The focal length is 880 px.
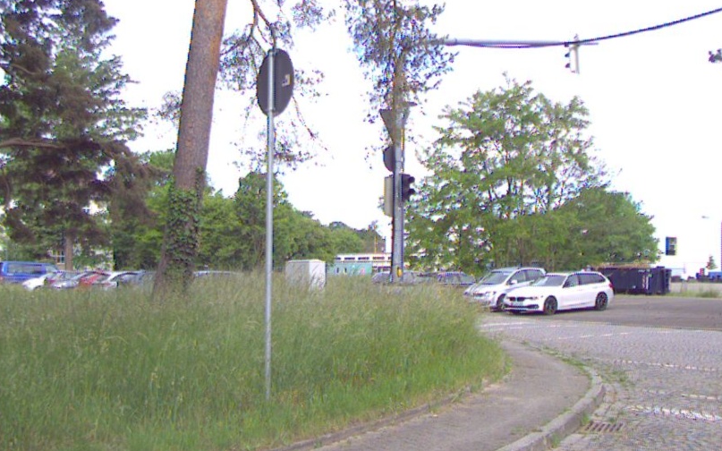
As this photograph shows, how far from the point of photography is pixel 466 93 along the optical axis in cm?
4634

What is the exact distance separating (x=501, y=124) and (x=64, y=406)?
3807cm

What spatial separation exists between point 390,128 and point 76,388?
9.72 m

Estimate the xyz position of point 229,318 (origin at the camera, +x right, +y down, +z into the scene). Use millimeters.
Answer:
(-1304, 875, 8566)

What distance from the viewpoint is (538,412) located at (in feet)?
29.8

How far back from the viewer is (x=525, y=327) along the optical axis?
22087 millimetres

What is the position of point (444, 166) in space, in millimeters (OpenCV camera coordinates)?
(3669, -2551, 40734)

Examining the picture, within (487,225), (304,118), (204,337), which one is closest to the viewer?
(204,337)

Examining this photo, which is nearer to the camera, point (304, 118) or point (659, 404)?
point (659, 404)

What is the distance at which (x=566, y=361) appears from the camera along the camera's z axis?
14164mm

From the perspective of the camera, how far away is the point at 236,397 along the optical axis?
7.58 metres

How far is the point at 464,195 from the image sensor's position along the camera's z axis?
4035 cm

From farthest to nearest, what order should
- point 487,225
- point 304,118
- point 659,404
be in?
1. point 487,225
2. point 304,118
3. point 659,404

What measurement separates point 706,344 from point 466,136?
28649 mm

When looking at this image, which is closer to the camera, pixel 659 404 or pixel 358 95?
pixel 659 404

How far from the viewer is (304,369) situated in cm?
834

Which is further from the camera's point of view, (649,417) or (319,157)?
(319,157)

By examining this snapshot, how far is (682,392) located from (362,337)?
15.3ft

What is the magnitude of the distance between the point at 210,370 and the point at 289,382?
2.69 feet

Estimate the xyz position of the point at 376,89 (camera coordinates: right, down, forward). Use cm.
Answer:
(24, -242, 1660)

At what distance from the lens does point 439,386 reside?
32.9ft

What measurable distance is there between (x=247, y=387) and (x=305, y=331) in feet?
3.52

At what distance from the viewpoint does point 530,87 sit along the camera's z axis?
145 feet
